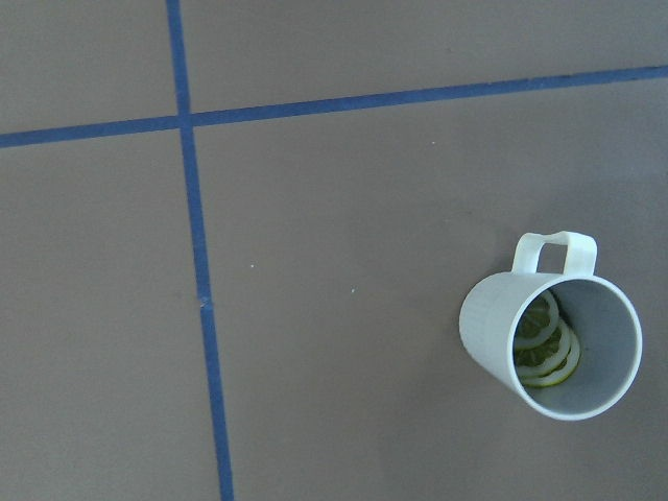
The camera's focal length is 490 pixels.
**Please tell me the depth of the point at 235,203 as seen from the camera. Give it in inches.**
14.4in

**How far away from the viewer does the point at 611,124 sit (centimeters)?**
38.6cm

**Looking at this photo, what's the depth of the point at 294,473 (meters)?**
0.368m

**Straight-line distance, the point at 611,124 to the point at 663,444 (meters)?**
0.261m

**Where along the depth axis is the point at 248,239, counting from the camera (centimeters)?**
36.5cm

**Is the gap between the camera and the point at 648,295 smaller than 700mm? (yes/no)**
Yes

